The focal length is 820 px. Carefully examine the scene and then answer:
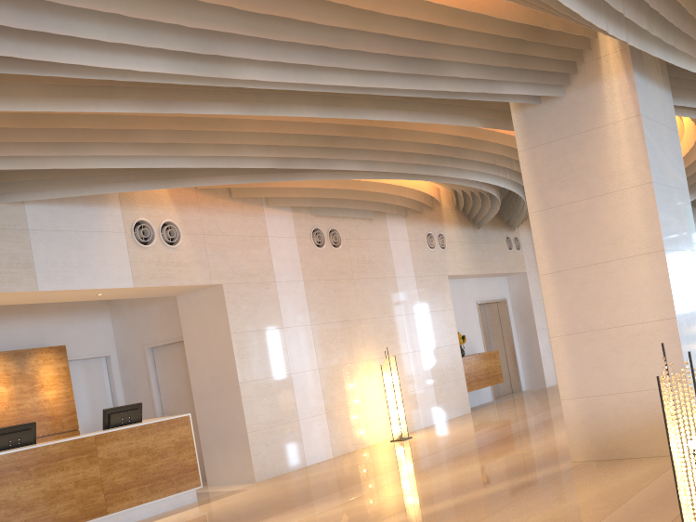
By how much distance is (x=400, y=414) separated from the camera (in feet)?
40.9

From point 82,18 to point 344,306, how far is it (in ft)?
25.8

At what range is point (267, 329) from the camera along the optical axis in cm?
1124

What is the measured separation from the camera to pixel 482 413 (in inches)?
568

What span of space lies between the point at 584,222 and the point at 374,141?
2.76 metres

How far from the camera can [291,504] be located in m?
8.32

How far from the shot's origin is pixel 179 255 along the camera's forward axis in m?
10.3

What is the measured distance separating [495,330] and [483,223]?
9.91 feet

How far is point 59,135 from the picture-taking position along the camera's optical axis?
7486mm

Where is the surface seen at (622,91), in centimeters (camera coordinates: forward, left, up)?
(760, -252, 155)

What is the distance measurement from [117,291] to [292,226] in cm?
313

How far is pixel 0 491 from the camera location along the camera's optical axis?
7.90m

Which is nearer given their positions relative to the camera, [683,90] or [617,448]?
[617,448]

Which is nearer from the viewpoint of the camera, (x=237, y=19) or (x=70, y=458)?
(x=237, y=19)

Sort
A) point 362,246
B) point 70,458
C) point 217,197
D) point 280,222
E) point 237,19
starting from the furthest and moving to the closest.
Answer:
point 362,246 → point 280,222 → point 217,197 → point 70,458 → point 237,19

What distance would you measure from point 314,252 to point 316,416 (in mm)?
2457

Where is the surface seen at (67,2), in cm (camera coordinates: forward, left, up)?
(501, 161, 148)

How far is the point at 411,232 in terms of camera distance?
1465cm

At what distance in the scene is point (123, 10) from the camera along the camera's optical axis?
525 centimetres

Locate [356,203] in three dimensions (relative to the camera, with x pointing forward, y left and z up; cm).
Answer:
(1306, -14, 89)

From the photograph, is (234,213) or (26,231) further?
(234,213)

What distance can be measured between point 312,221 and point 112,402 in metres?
3.99

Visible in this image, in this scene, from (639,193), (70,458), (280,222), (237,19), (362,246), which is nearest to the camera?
(237,19)
